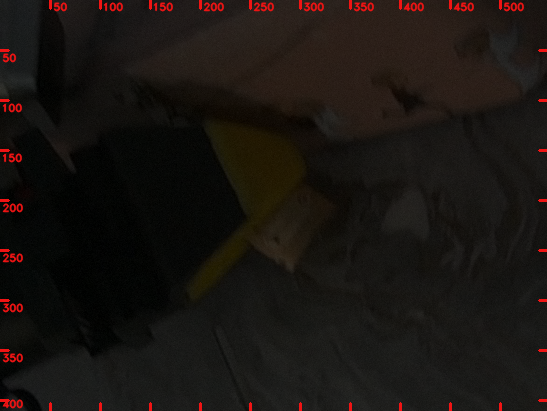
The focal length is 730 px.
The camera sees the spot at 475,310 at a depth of 225 mm.
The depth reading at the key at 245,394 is 287 mm.
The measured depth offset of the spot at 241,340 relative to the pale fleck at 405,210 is 44 mm.
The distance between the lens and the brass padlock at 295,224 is 261 mm.
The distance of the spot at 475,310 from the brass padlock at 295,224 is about 70 mm.
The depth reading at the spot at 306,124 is 274 mm.
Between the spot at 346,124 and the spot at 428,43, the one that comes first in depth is the spot at 428,43.
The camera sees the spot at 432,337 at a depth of 234 mm.
